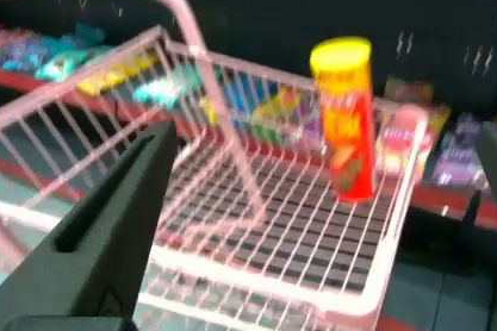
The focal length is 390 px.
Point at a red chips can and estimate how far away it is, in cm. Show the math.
Pixel: (349, 120)
Endpoints: (322, 120), (373, 118)
Apparent size = √((373 − 322)² + (120 − 118)²) = 51 px
True size ≈ 6.1 cm
Depth = focal length × true size / apparent size = 390 × 6.1 / 51 = 46.6 cm
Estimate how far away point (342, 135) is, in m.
0.472
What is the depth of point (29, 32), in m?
1.346
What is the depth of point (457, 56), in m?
0.841
